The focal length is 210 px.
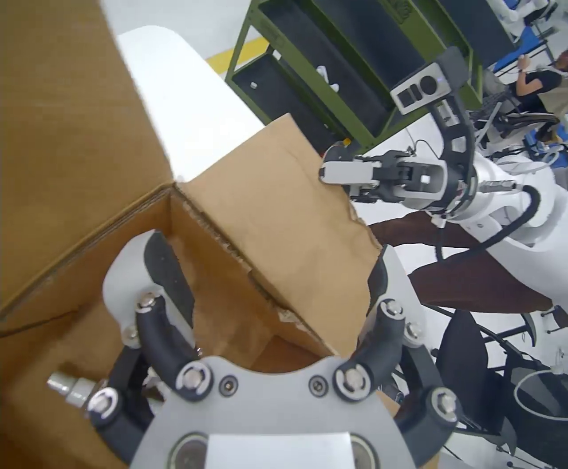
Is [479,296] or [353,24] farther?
[353,24]

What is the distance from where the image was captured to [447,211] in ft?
0.739

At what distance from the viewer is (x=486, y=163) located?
214 millimetres

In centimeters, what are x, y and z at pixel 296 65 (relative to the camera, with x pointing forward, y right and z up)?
(76.3, 7.6, 63.5)

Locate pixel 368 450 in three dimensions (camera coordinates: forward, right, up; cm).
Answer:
(5.2, 2.4, -5.6)

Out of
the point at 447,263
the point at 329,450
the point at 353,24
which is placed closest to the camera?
the point at 329,450

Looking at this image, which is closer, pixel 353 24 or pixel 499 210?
pixel 499 210

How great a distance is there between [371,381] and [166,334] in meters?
0.068

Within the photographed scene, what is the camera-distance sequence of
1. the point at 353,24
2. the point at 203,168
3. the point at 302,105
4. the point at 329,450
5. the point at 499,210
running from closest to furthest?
1. the point at 329,450
2. the point at 499,210
3. the point at 203,168
4. the point at 353,24
5. the point at 302,105

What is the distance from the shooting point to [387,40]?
0.859m

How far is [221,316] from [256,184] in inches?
8.39

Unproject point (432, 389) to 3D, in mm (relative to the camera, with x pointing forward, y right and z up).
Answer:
(67, 53, -52)

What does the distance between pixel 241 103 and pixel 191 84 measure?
0.091 meters

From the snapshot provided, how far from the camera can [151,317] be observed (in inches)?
2.89

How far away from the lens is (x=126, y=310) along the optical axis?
0.080 m

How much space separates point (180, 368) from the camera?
6.4cm

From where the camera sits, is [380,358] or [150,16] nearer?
[380,358]

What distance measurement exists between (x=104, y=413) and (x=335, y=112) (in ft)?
3.201

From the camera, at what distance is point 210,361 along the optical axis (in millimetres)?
64

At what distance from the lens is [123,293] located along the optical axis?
0.265ft

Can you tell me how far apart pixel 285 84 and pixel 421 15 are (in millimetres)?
752

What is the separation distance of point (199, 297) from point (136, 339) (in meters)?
0.240

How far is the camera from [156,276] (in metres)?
0.087
